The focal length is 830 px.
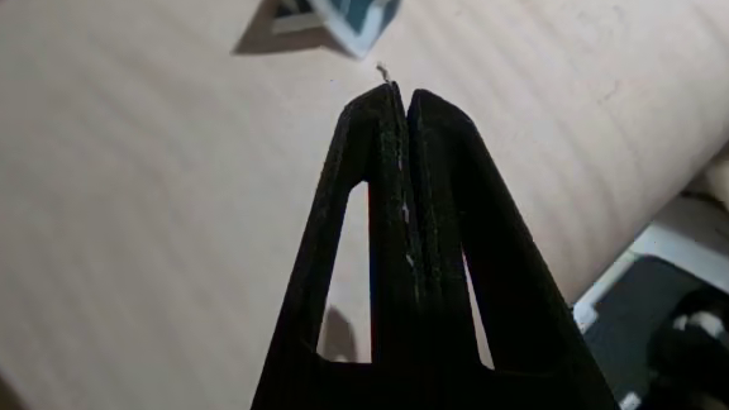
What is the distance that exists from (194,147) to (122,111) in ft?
0.09

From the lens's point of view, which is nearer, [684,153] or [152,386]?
[152,386]

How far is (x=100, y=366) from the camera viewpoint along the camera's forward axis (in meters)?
0.25

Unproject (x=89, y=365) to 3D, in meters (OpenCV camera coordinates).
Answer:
(-0.083, 0.048, 0.249)

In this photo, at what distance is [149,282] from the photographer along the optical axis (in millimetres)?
255

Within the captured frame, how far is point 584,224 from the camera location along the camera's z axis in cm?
27.5

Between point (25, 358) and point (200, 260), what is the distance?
0.196ft

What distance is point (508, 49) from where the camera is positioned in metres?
0.28

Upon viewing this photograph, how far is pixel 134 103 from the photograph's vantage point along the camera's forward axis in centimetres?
26.7

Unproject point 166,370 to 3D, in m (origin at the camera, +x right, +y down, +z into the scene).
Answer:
(-0.060, 0.049, 0.250)

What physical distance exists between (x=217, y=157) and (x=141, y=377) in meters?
0.07

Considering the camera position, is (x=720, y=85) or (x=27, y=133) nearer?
(x=27, y=133)

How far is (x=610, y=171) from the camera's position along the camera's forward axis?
27.8cm

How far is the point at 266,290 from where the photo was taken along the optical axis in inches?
10.05

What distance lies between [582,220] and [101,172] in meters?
0.16

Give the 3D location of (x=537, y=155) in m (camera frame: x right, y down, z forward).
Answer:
(0.057, -0.017, 0.276)

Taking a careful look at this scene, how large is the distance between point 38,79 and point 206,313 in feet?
0.32

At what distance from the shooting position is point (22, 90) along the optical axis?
26.5 centimetres

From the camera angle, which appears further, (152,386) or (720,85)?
(720,85)

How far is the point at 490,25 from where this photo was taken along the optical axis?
285 millimetres

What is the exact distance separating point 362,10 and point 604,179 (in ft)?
0.33
